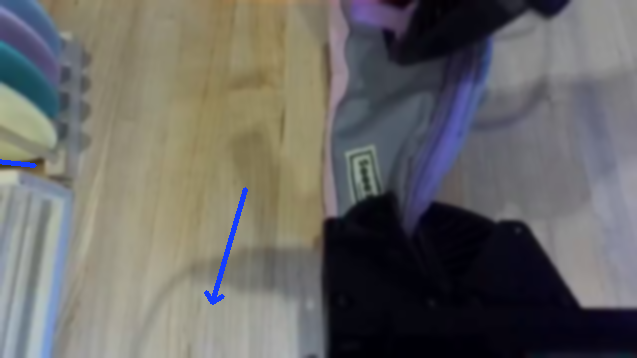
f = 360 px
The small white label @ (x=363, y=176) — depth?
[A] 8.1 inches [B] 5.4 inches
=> [A]
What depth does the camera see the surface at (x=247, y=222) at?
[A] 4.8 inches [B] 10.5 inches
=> [B]
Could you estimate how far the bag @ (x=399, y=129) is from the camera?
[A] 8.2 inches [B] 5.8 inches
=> [A]
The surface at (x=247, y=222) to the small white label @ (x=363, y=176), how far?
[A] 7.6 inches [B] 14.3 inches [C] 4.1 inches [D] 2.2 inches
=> [C]
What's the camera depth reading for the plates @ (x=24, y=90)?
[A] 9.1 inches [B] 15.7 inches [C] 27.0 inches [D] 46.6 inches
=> [A]
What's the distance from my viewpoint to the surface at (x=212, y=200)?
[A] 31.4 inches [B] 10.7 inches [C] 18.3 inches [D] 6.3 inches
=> [B]
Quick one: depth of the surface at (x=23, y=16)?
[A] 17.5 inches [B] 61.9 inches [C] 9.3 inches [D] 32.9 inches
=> [C]
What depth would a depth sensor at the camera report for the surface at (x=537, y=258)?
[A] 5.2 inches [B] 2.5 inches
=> [A]
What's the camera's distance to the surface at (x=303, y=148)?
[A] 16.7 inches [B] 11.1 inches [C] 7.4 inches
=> [B]
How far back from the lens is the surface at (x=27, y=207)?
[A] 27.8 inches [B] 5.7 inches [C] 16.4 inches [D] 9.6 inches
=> [D]
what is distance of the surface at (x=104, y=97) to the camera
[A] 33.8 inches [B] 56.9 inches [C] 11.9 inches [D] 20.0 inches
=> [C]
